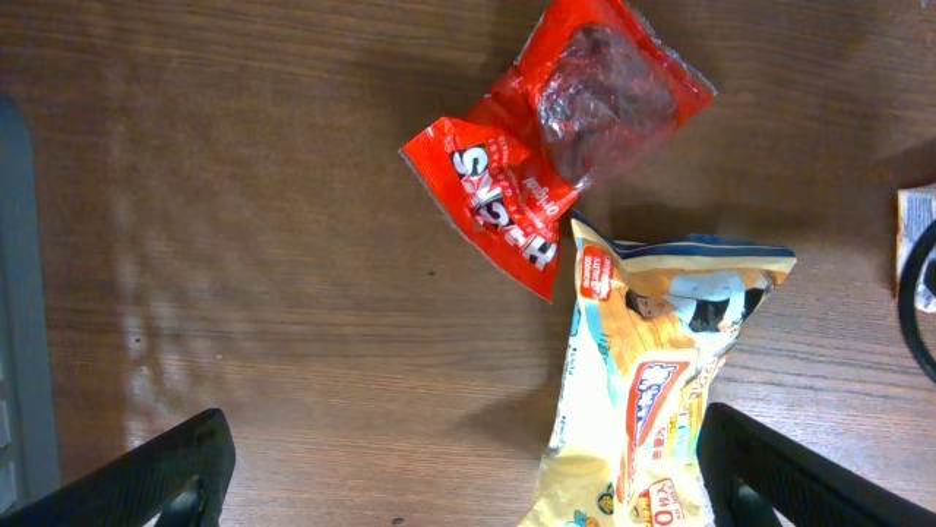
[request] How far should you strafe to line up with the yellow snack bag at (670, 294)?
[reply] Estimate: 4 inches to the right.
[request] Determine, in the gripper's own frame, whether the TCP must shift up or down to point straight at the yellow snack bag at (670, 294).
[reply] Move the gripper down.
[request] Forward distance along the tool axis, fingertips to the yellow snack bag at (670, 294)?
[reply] 6 inches.
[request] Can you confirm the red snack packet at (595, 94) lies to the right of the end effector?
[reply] yes
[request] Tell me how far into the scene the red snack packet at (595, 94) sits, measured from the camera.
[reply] 10 inches, roughly.
